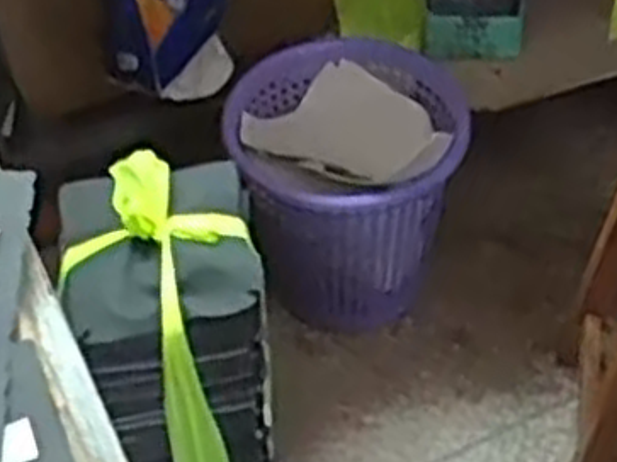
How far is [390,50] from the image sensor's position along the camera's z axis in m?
1.50

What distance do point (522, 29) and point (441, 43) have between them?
0.402 feet

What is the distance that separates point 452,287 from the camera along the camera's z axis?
5.475 feet

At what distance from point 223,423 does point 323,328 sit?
0.43m

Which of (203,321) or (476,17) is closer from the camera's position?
(203,321)

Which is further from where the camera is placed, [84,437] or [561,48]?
[561,48]

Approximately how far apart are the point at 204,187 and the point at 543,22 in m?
0.73

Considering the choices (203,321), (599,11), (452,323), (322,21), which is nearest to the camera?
(203,321)

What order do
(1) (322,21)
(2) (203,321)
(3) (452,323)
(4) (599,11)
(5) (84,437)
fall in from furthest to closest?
(1) (322,21), (4) (599,11), (3) (452,323), (2) (203,321), (5) (84,437)

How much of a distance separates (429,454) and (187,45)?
24.21 inches

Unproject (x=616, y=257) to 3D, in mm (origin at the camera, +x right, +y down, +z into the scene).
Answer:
(338, 29, 1262)

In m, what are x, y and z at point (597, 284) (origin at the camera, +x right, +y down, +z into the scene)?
(0.325, 0.060, 1.292)

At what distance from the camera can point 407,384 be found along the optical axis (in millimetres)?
1470

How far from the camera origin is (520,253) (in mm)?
1652

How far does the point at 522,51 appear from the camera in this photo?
1642mm

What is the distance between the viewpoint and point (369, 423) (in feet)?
4.71

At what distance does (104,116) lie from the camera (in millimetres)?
1834

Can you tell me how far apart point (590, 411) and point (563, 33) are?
690 mm

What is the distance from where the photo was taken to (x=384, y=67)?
1.51 meters

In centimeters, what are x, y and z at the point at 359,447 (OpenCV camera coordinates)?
(6.2, 26.3, 141.8)

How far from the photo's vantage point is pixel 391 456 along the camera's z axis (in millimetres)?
1413

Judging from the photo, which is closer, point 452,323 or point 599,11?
point 452,323

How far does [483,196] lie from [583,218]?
147 mm
